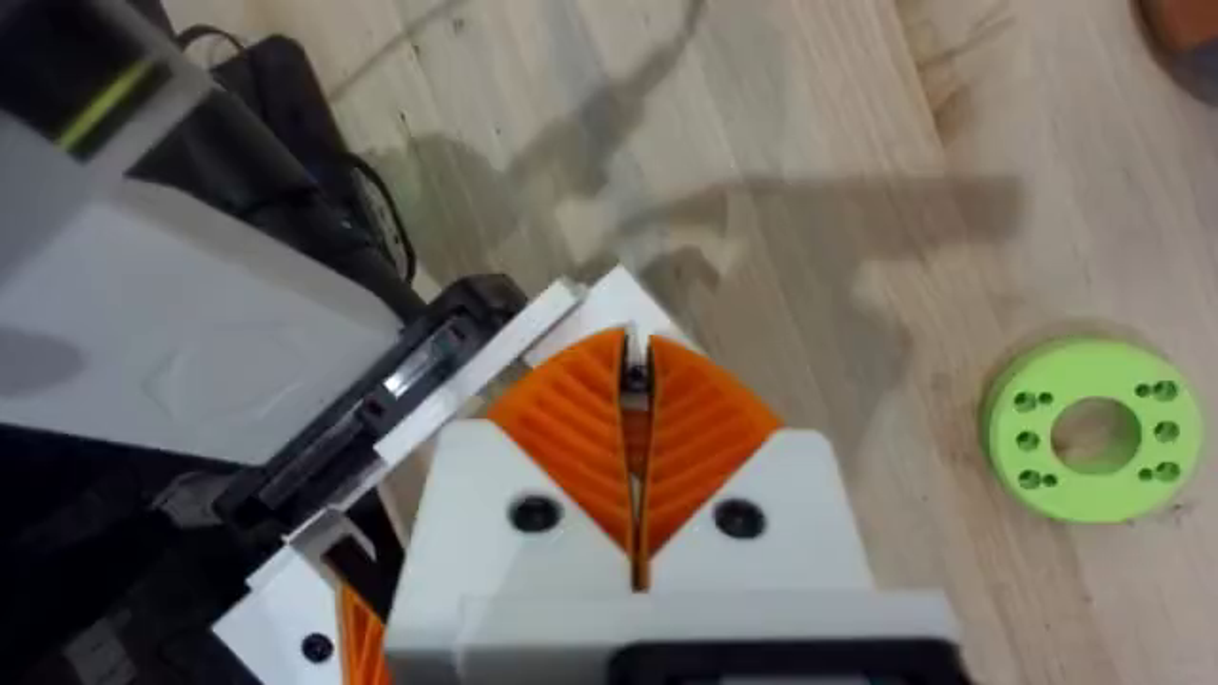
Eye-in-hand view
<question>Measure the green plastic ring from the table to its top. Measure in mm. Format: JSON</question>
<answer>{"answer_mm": 21}</answer>
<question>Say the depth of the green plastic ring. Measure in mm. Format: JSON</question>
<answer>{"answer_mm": 329}</answer>
